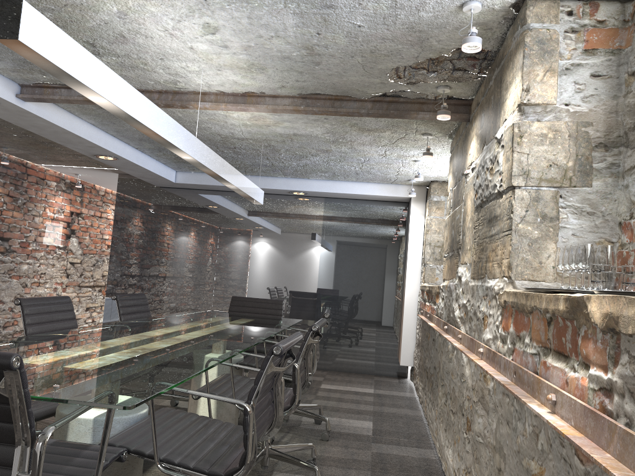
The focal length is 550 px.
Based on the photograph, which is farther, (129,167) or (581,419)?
(129,167)

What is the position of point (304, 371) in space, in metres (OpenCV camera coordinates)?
(-0.07, 0.73, 3.00)

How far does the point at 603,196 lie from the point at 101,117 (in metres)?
3.59

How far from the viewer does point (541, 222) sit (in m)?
1.97

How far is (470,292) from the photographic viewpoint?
8.96 ft

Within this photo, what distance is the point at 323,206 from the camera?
257 inches

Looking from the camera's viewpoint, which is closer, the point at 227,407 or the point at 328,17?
the point at 328,17

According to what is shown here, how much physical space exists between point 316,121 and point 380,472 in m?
2.30

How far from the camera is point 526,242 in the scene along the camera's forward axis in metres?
1.97

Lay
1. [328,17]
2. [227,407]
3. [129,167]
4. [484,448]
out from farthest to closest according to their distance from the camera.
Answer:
1. [129,167]
2. [227,407]
3. [328,17]
4. [484,448]

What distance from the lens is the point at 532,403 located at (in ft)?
4.54

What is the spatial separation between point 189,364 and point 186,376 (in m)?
0.24

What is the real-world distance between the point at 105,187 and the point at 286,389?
14.6ft

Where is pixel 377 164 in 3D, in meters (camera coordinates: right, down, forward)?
(0.56, -0.68, 5.12)

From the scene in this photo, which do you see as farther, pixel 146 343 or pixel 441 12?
pixel 146 343

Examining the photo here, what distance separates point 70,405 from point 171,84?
197 cm

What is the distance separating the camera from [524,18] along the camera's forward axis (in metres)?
2.02

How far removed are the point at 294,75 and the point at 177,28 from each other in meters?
0.70

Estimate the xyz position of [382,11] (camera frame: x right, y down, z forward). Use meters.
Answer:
(0.26, -0.92, 2.22)

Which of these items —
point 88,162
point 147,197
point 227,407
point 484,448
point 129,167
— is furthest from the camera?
point 147,197

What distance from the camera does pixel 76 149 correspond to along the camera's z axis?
15.9ft

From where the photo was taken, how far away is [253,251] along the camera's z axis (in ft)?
21.6

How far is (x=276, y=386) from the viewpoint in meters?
2.20
